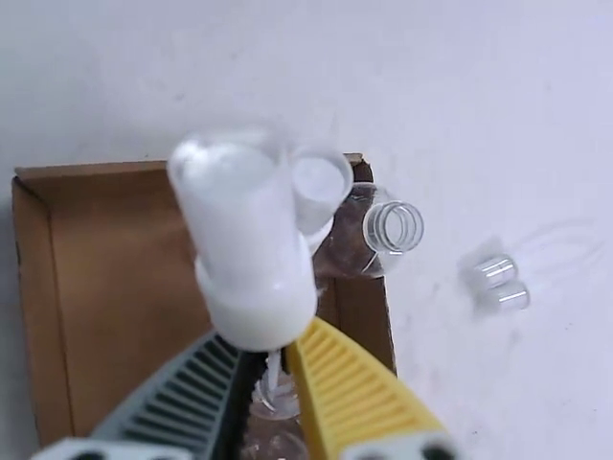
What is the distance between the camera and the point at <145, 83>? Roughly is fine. 25 centimetres.
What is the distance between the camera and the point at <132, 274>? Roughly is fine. 23 centimetres.
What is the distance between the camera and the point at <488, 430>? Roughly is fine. 32 centimetres.
